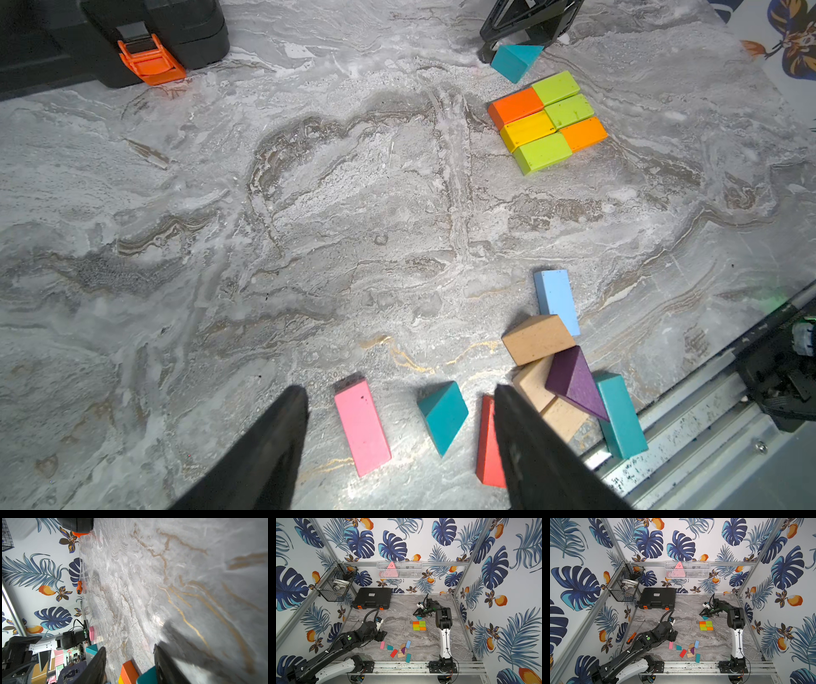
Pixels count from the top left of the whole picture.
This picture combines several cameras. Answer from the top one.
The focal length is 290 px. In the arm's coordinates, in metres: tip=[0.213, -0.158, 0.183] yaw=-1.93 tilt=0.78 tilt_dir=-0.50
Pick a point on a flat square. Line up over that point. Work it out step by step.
Flat square: pixel (547, 120)
Spot straight below the gripper: (376, 360)
Gap right in the picture ~ 0.192 m
Gap up in the picture ~ 0.244 m
Picture right, in the arm's axes = (cos(yaw), sin(yaw)) = (cos(-1.93), sin(-1.93)) = (-0.352, -0.936)
Picture up, in the arm's axes = (-sin(yaw), cos(yaw)) = (0.936, -0.352)
Move = gap right * picture right + gap up * picture up = 0.192 * (-0.352, -0.936) + 0.244 * (0.936, -0.352) = (0.161, -0.266) m
New position = tip + move = (0.213, -0.158) + (0.161, -0.266) = (0.374, -0.424) m
Distance to move = sqrt(0.161**2 + (-0.266)**2) = 0.311 m
Lined up to begin with (within 0.02 m)? 0.311 >= 0.02, so no
